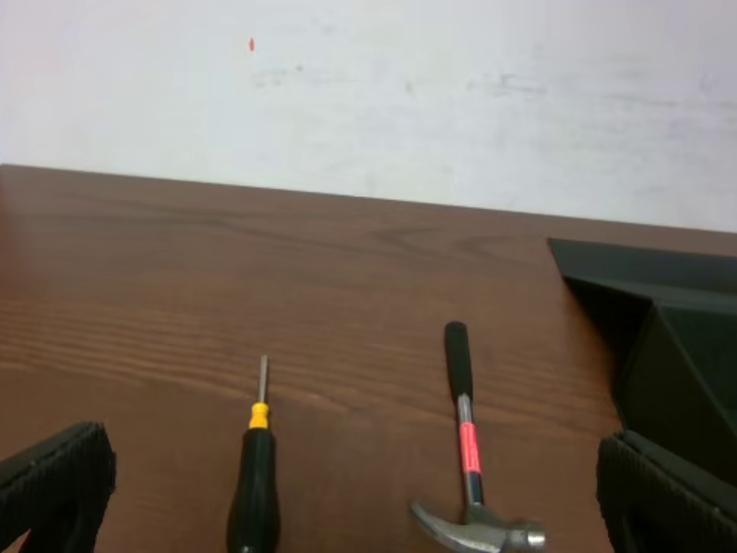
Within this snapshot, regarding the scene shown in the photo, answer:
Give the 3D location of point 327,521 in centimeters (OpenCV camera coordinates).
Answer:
(-2.2, 12.8, 26.0)

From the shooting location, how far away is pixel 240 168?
0.62 m

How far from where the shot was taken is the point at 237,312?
412 millimetres

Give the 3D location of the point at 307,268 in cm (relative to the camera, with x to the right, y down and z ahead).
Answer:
(-5.9, -0.8, 47.8)

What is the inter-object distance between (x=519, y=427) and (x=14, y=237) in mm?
518

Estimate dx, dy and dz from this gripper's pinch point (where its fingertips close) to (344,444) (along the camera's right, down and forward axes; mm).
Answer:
(-12, 69, 209)

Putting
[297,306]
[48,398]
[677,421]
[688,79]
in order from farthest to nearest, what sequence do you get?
1. [688,79]
2. [297,306]
3. [48,398]
4. [677,421]

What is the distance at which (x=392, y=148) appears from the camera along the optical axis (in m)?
0.59

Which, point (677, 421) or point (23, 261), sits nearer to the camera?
point (677, 421)

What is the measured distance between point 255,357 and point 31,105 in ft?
1.67

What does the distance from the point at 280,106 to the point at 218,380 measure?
356 mm

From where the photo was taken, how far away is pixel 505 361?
378 mm

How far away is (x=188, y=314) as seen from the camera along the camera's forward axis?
407mm

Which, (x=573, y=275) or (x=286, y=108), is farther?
(x=286, y=108)

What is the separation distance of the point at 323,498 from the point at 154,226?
378mm

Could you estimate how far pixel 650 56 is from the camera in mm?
504

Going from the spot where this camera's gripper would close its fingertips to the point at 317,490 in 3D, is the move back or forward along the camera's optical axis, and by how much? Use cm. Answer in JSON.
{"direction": "forward", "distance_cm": 18.0}

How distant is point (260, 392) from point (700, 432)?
0.831 feet

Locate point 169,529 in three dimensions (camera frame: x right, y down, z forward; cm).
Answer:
(-10.2, 12.9, 25.1)

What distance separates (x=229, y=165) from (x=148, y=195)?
0.11 m

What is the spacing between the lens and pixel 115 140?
0.63 metres

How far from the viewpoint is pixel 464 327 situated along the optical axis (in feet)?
1.31

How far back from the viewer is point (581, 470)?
29.7 centimetres

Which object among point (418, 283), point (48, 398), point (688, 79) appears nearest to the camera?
point (48, 398)

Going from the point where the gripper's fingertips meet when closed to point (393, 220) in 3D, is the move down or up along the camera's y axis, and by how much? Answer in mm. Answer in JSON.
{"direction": "up", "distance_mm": 98}

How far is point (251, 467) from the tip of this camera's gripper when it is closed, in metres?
0.20

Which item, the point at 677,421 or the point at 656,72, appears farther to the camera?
the point at 656,72
